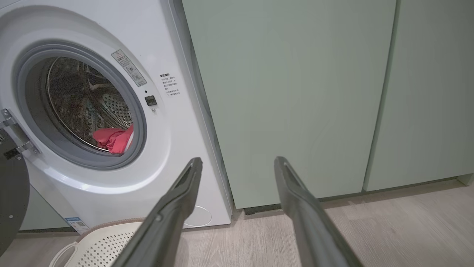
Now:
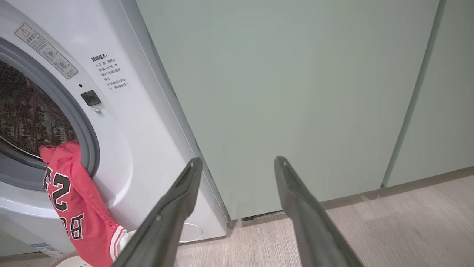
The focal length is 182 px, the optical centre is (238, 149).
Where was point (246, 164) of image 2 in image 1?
[252, 159]
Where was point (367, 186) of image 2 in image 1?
[350, 188]
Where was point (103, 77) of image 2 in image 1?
[164, 87]
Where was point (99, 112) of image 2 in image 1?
[154, 110]
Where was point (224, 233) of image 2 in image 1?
[229, 221]
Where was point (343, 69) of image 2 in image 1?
[323, 93]
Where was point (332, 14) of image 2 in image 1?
[314, 58]
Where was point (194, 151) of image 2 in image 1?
[213, 145]
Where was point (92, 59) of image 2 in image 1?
[160, 75]
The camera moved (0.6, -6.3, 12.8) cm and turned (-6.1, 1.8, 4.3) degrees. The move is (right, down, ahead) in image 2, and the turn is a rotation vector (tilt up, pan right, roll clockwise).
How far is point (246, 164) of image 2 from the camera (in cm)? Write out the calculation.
Match in image 1: (252, 159)
Lens distortion: small
With the camera's turn undone = (252, 159) rotated by (6.1, -1.8, -4.3) degrees = (246, 139)
Disparity in y = 139 - 164 = -25 px
Pixels from centre = 139 - 149 = -10 px
Depth = (focal length * move down - pixels from centre * move ahead) / disparity = (182 * (-6.3) - (-10) * 12.8) / (-25) = (-1146.6 - (-128)) / (-25) = -1018.6 / (-25) = 40.7 cm
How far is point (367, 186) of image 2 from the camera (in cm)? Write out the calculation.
Match in image 1: (350, 188)
Lens distortion: small
With the camera's turn undone = (350, 188) rotated by (6.1, -1.8, -4.3) degrees = (343, 160)
Disparity in y = 160 - 186 = -26 px
Pixels from centre = 160 - 149 = 11 px
Depth = (focal length * move down - pixels from centre * move ahead) / disparity = (182 * (-6.3) - 11 * 12.8) / (-26) = (-1146.6 - 140.8) / (-26) = -1287.4 / (-26) = 49.5 cm
